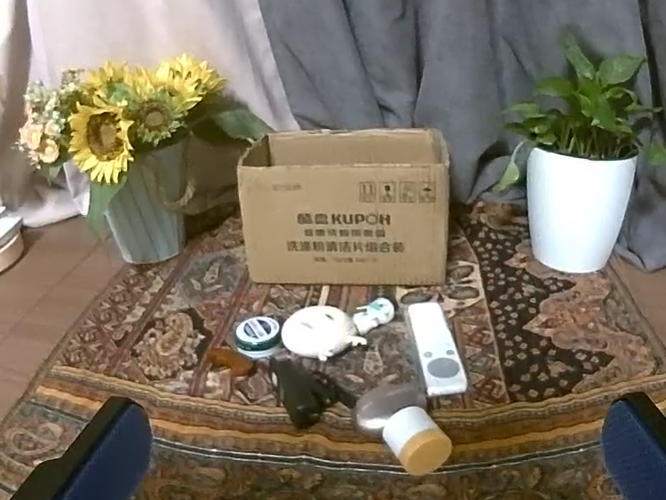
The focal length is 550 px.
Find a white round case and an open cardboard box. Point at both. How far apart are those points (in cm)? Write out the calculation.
White round case: pixel (318, 332), depth ≈ 50.0 cm
Open cardboard box: pixel (344, 208), depth ≈ 58.8 cm
Difference in the image plane ≈ 12.1 cm
Depth difference = 58.8 − 50.0 = 8.8 cm
Straight-line distance = √(difference in the image plane² + depth difference²) = √(12.1² + 8.8²) = 15.0 cm
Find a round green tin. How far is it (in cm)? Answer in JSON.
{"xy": [257, 334], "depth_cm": 52.7}
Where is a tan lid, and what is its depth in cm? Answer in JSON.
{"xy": [416, 436], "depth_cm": 37.5}
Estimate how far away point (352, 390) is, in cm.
47.2
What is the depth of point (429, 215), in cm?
58.6
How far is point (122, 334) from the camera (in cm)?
55.3
